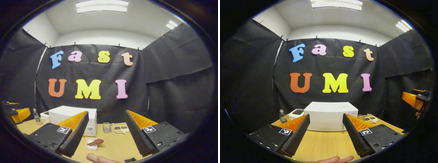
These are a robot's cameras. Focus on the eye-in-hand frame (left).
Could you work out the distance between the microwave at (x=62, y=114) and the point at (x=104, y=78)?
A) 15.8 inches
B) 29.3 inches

B

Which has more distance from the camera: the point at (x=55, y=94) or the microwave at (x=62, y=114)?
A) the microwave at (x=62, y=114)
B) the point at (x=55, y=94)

B

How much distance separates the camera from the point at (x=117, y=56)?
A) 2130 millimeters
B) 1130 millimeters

B

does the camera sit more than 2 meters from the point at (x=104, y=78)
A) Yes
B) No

B

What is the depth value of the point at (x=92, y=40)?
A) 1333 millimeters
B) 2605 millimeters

A

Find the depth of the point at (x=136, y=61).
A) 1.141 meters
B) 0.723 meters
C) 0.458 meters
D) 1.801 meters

A

